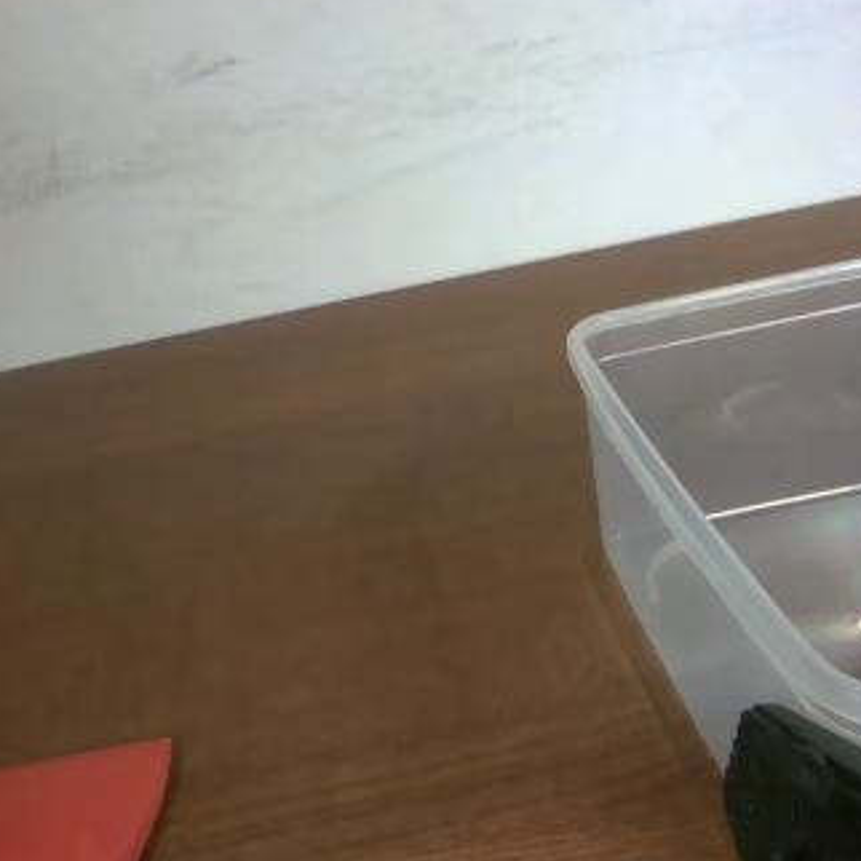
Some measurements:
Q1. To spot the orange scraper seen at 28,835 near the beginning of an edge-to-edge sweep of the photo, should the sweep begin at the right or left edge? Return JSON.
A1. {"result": "left"}

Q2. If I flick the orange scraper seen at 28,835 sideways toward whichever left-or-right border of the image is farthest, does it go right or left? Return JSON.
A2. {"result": "right"}

